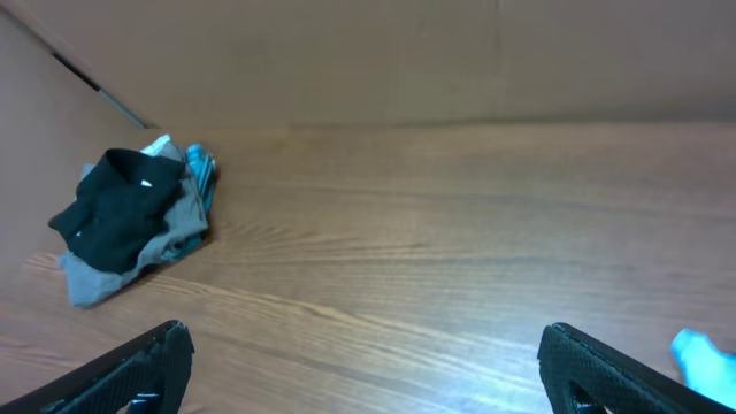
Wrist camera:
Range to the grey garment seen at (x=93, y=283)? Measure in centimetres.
63.3 cm
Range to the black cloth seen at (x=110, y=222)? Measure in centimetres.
61.6 cm
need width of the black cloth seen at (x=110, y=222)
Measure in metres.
0.215 m
